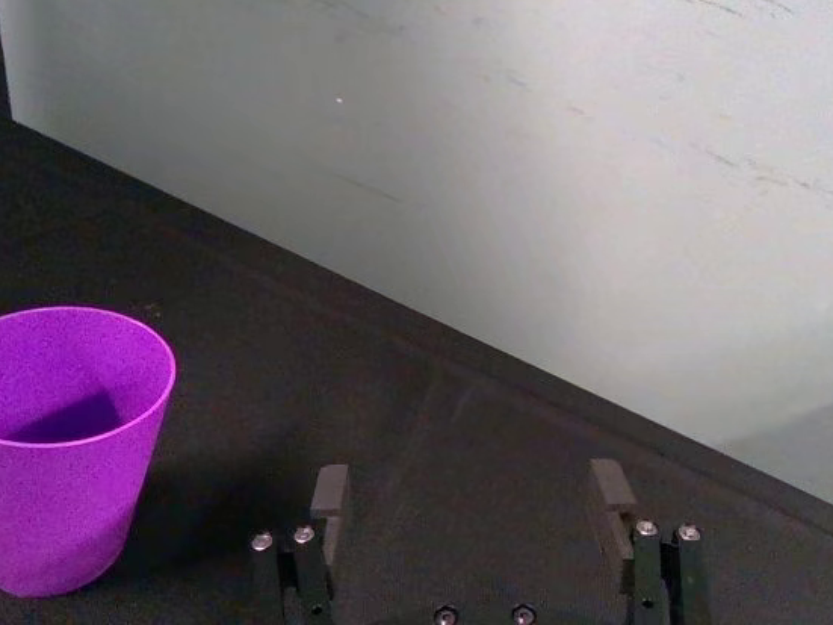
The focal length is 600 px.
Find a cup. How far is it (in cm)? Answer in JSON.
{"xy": [58, 391], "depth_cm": 21.3}
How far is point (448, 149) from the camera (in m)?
0.691
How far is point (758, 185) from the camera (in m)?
0.601
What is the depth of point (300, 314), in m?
0.384
